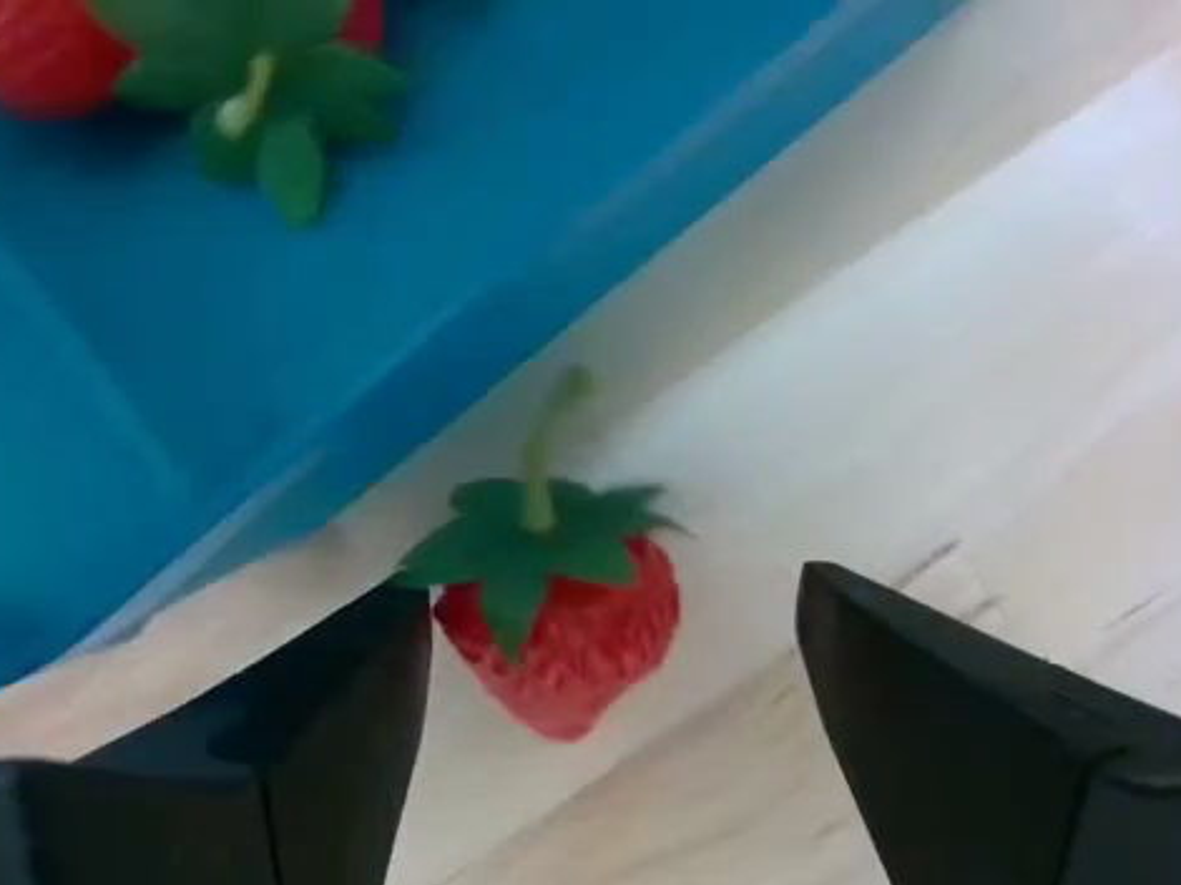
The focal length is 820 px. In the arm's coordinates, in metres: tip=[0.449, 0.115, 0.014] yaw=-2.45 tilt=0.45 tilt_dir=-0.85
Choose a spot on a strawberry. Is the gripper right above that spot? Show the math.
Strawberry: at (554, 597)
Spot straight below the gripper: (610, 602)
Error right in the picture ≈ -0.007 m
Error up in the picture ≈ 0.001 m
Picture right, in the arm's axes = (cos(yaw), sin(yaw)) = (cos(-2.45), sin(-2.45)) = (-0.770, -0.638)
Picture up, in the arm's axes = (-sin(yaw), cos(yaw)) = (0.638, -0.770)
Move = error right * picture right + error up * picture up = -0.007 * (-0.770, -0.638) + 0.001 * (0.638, -0.770) = (0.006, 0.004) m
Target = tip + move = (0.449, 0.115) + (0.006, 0.004) = (0.455, 0.119) m
Length of the move = sqrt(0.006^2 + 0.004^2) = 0.007 m
Lined up (within 0.02 m)? 0.007 < 0.02, so yes
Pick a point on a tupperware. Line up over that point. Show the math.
Tupperware: at (54, 431)
Spot straight below the gripper: (610, 602)
Error right in the picture ≈ -0.076 m
Error up in the picture ≈ 0.023 m
Picture right, in the arm's axes = (cos(yaw), sin(yaw)) = (cos(-2.45), sin(-2.45)) = (-0.770, -0.638)
Picture up, in the arm's axes = (-sin(yaw), cos(yaw)) = (0.638, -0.770)
Move = error right * picture right + error up * picture up = -0.076 * (-0.770, -0.638) + 0.023 * (0.638, -0.770) = (0.073, 0.031) m
Target = tip + move = (0.449, 0.115) + (0.073, 0.031) = (0.522, 0.146) m
Length of the move = sqrt(0.073^2 + 0.031^2) = 0.079 m
Lined up to begin with (within 0.02 m)? 0.079 >= 0.02, so no
